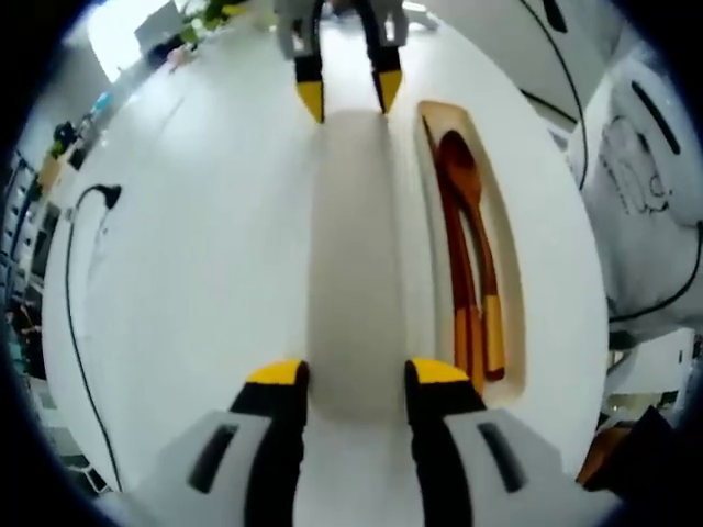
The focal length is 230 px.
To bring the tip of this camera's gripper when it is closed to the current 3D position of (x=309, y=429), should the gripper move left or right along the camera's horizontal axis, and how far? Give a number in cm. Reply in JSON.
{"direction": "left", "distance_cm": 2.7}

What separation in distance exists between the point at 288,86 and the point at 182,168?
0.520ft

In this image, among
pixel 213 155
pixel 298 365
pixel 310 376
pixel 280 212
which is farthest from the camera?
pixel 213 155

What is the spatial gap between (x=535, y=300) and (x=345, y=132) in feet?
0.679

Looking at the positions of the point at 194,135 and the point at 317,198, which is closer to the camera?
the point at 317,198

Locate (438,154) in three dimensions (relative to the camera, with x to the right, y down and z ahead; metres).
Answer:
(0.064, -0.084, 0.160)

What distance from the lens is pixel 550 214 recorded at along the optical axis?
154 millimetres

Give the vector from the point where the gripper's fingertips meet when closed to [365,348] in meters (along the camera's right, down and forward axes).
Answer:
(0.007, 0.000, 0.001)

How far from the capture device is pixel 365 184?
0.525 ft

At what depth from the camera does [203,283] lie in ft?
0.451

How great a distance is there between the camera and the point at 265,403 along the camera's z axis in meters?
0.066

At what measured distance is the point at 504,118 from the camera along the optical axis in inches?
7.75

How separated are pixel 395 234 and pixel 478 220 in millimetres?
59

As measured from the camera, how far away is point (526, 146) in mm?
181

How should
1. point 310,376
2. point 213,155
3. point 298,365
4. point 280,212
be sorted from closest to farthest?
point 298,365
point 310,376
point 280,212
point 213,155

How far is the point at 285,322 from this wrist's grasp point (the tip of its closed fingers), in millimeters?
44

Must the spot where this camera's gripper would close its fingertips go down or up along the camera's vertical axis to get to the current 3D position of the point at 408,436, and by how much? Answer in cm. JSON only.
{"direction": "down", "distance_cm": 5.6}

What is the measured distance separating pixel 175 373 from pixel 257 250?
11.9 centimetres

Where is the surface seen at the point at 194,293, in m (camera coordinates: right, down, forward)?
(-0.118, 0.024, 0.135)

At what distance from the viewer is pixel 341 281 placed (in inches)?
5.45

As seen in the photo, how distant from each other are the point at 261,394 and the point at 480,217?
163 mm

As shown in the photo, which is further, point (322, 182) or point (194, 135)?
point (194, 135)

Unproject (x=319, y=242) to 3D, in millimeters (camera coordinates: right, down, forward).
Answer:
(-25, -12, 147)

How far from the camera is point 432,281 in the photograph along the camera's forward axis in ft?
0.451

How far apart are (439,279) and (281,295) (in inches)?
3.87

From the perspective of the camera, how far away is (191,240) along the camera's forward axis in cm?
14.8
